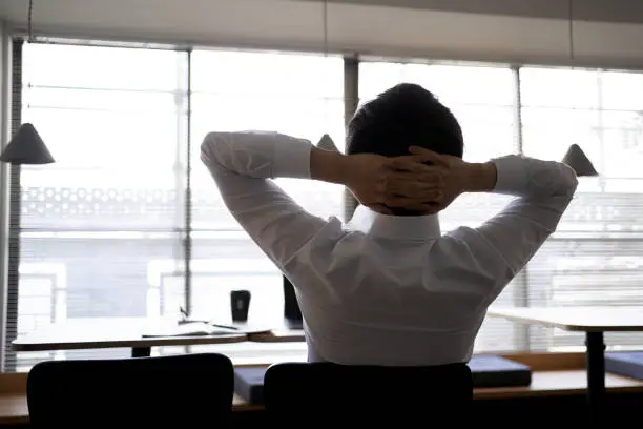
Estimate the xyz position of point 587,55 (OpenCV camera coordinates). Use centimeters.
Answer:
(190, -113, 460)

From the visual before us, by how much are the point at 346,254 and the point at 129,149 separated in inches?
129

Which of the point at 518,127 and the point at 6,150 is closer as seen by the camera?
the point at 6,150

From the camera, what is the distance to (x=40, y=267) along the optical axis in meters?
3.86

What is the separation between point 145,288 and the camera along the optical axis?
3.99 m

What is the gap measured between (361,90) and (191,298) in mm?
1768

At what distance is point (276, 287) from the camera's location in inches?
164

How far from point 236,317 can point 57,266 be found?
1373 mm

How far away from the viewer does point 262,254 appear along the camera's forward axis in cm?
418

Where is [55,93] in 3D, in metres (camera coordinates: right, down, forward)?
(-1.63, -0.74, 3.94)

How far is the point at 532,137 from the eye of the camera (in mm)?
4551

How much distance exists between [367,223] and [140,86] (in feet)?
10.8

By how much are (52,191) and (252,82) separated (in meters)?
1.41

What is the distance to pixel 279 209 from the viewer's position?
1036 mm

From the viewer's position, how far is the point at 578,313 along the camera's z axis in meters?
3.31

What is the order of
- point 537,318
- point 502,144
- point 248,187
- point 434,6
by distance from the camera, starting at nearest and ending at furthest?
point 248,187, point 537,318, point 434,6, point 502,144

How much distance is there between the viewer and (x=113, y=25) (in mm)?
3920

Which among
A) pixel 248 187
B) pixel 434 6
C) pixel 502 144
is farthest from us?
pixel 502 144

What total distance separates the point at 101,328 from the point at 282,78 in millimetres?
2162

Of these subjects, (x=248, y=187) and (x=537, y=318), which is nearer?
(x=248, y=187)

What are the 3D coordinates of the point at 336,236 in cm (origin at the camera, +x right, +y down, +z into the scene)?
(2, 3, 105)

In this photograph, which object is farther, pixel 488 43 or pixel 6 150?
pixel 488 43

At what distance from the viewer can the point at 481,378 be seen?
3.44 meters
